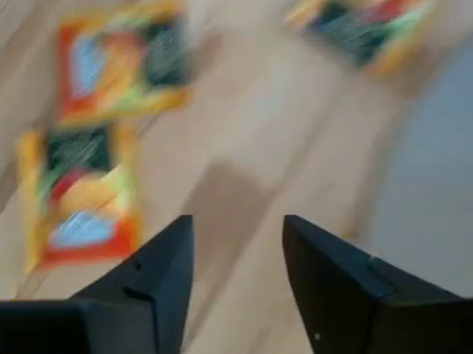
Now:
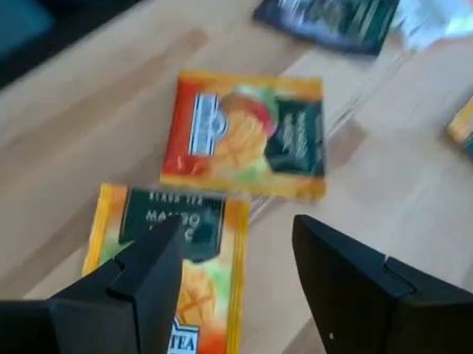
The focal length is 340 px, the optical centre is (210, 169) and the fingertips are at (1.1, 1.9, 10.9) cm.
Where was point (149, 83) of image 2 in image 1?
[35, 33]
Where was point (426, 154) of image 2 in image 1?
[274, 45]
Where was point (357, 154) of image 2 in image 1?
[215, 58]
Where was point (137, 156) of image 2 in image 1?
[42, 103]
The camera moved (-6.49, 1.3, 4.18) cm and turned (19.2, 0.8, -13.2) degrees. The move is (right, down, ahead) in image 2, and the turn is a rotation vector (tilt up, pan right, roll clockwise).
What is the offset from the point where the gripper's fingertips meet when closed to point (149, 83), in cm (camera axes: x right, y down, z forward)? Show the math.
In image 1: (35, 33)
Lens distortion: small
With the camera's turn undone = (35, 33) rotated by (-19.2, -0.8, 13.2) degrees = (65, 119)
Parallax in x = 65 - 149 = -84 px
Pixels from centre = 65 - 210 = -145 px
Depth = (focal length * move right - pixels from centre * move ahead) / parallax = (340 * (-6.49) - (-145) * 4.18) / (-84) = (-2206.6 - (-606.1)) / (-84) = -1600.5 / (-84) = 19.1 cm
Right of the camera = (x - centre x) * depth / focal length = (149 - 210) * 19.1 / 340 = -3.4 cm
Down from the camera = (y - centre y) * depth / focal length = (83 - 169) * 19.1 / 340 = -4.8 cm
Offset = (right, down, depth) - fingertips = (-3.4, -4.8, 19.1) - (1.1, 1.9, 10.9) = (-4.5, -6.7, 8.2) cm
Between the fingers? no
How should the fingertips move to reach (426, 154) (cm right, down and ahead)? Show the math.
In image 1: (274, 45)
Lens distortion: small
With the camera's turn undone = (274, 45) rotated by (-19.2, -0.8, 13.2) degrees = (278, 179)
Parallax in x = 278 - 426 = -148 px
Pixels from centre = 278 - 210 = 68 px
Depth = (focal length * move right - pixels from centre * move ahead) / parallax = (340 * (-6.49) - 68 * 4.18) / (-148) = (-2206.6 - 284.24) / (-148) = -2490.84 / (-148) = 16.8 cm
Right of the camera = (x - centre x) * depth / focal length = (426 - 210) * 16.8 / 340 = 10.7 cm
Down from the camera = (y - centre y) * depth / focal length = (154 - 169) * 16.8 / 340 = -0.7 cm
Offset = (right, down, depth) - fingertips = (10.7, -0.7, 16.8) - (1.1, 1.9, 10.9) = (9.6, -2.6, 5.9) cm
Between the fingers? no
